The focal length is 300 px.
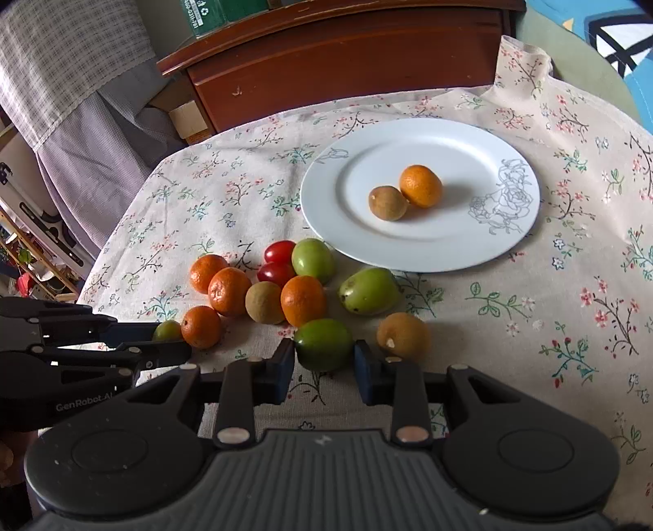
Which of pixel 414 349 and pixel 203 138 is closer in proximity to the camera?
pixel 414 349

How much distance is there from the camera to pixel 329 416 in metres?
0.151

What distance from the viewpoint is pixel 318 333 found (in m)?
0.139

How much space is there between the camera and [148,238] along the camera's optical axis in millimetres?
315

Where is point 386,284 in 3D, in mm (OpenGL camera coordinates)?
(36, -5, -169)

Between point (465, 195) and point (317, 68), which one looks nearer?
point (465, 195)

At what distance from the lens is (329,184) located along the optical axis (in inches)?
10.22

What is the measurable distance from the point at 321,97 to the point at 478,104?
0.207 m

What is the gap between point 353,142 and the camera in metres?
0.289

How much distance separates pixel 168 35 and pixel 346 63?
643 millimetres

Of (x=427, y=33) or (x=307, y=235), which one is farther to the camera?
(x=427, y=33)

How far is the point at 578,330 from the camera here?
13.3cm

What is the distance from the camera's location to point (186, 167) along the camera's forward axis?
15.75 inches

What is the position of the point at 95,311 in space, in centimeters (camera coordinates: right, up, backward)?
(-24.4, -3.9, -25.9)

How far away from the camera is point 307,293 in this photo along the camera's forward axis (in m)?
0.173

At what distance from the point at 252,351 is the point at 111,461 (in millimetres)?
150

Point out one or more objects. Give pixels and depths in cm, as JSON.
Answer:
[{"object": "plate brown fruit", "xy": [388, 203], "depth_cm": 20.6}, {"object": "round green fruit", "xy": [323, 341], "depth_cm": 13.7}, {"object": "small brown fruit", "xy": [264, 303], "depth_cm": 18.4}, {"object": "pear-shaped green fruit", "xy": [369, 291], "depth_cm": 16.9}, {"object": "loose brown fruit", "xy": [402, 335], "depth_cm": 14.5}]

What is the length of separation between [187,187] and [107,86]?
355mm
